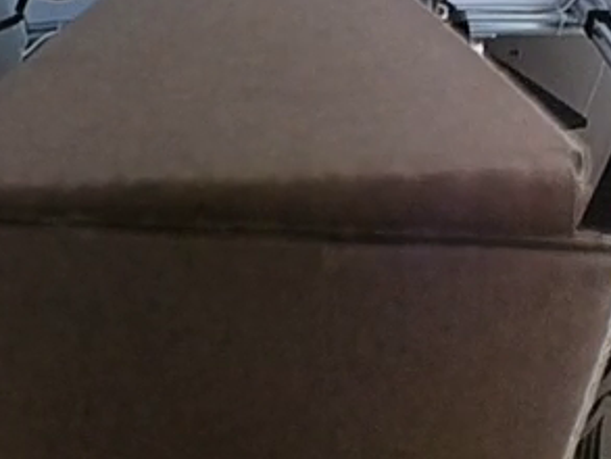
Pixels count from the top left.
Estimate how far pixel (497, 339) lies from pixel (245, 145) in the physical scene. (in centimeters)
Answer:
approximately 2.5 centimeters
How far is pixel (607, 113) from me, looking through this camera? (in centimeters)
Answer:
approximately 314.9 centimeters
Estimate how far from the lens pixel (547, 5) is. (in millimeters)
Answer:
approximately 881 millimeters
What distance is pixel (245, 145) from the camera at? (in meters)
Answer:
approximately 0.055 meters
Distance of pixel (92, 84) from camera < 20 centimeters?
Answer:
yes
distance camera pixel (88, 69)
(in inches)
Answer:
approximately 2.9 inches
